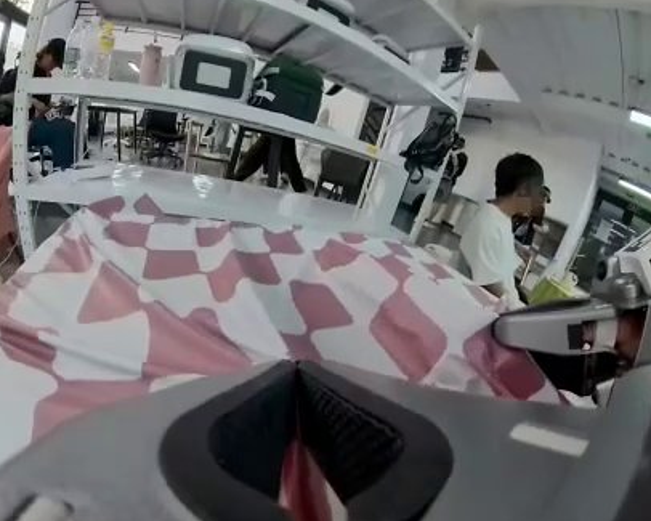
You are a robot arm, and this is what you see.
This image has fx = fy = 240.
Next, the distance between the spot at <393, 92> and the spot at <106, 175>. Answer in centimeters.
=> ~163.4 cm
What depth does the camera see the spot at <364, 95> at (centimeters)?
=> The depth is 149.7 cm.
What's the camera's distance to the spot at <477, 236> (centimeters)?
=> It's about 100.6 cm away.
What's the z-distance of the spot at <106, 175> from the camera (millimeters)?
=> 751 mm or so.
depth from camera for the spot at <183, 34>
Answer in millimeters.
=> It's roughly 814 mm from the lens.
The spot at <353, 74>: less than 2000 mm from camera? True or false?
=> True
